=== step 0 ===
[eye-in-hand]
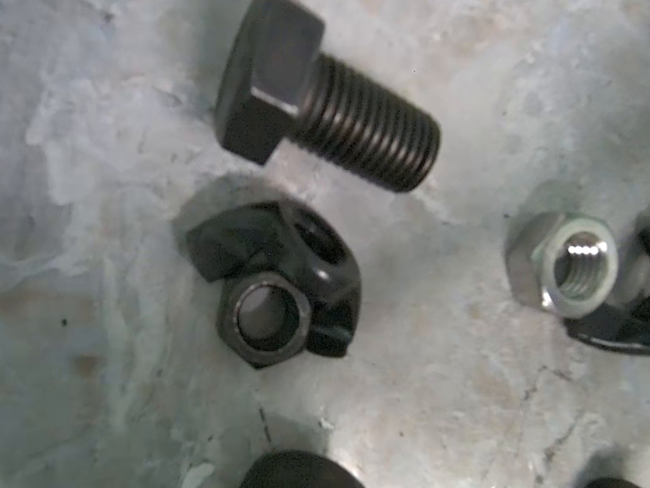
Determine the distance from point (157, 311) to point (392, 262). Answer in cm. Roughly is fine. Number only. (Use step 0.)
5
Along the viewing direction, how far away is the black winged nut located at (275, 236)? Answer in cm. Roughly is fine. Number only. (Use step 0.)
8
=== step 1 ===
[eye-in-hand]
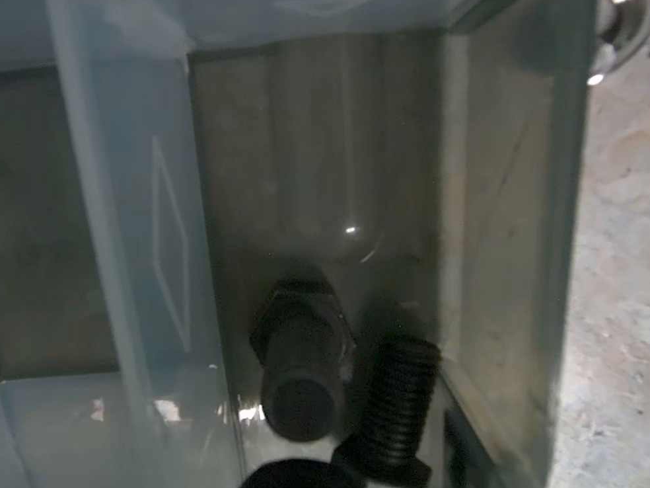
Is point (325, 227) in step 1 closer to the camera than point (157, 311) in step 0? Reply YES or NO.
NO
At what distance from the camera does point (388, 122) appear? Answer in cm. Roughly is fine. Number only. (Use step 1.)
11
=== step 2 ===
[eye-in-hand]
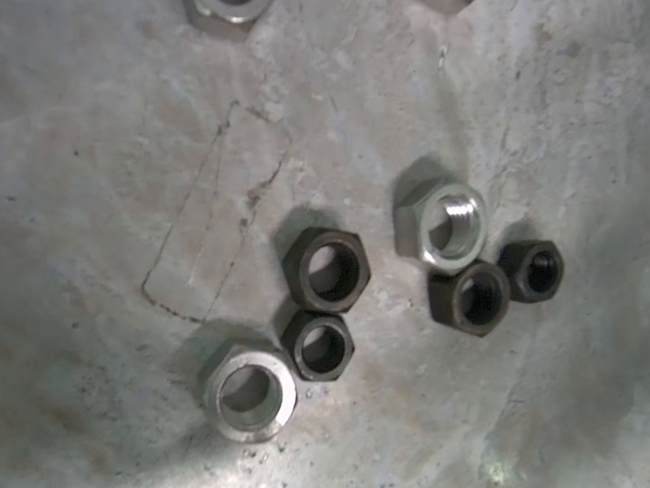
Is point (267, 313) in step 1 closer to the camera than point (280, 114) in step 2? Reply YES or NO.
YES
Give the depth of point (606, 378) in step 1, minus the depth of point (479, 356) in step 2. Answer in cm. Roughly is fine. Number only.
-2
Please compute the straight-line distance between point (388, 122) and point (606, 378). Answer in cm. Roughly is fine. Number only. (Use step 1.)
9
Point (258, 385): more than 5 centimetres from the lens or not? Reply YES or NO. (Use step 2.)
YES
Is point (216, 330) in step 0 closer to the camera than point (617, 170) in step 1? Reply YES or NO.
YES
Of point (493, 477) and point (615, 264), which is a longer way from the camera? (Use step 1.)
point (615, 264)
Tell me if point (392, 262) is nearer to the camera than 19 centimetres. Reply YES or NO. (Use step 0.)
YES
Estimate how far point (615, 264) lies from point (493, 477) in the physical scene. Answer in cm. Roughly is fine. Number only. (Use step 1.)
7
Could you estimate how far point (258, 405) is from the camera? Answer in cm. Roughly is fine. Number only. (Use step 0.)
9
